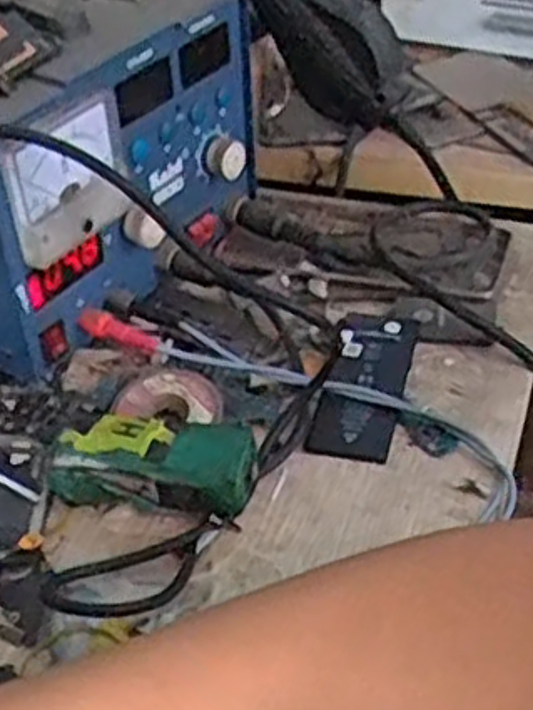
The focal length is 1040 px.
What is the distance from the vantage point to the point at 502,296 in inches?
21.98

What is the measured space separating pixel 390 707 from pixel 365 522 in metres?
0.141

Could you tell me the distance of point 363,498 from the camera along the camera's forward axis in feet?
1.494

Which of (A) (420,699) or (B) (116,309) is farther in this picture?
(B) (116,309)

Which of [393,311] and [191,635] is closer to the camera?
[191,635]

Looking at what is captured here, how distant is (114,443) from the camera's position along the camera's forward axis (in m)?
0.444

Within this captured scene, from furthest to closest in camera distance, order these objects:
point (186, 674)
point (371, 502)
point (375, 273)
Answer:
point (375, 273), point (371, 502), point (186, 674)

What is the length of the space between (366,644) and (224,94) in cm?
33.1

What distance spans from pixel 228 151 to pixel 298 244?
0.203ft

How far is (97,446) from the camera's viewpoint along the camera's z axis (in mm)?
444

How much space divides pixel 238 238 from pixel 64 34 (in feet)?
0.491

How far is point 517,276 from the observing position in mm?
574

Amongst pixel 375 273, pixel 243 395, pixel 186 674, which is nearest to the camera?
pixel 186 674

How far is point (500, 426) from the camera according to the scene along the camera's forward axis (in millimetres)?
483

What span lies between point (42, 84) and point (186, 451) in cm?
16.6

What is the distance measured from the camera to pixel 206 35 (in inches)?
20.85

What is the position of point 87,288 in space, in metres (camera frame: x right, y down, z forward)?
(-0.086, -0.031, 0.519)

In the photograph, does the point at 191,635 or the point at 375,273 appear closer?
the point at 191,635

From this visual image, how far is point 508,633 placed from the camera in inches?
12.76

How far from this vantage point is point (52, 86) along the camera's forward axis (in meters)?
0.461

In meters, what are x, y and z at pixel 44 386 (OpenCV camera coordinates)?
(-0.107, 0.016, 0.510)

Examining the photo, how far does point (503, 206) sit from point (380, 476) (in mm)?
303

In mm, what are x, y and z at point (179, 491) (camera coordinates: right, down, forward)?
(-36, 58, 434)
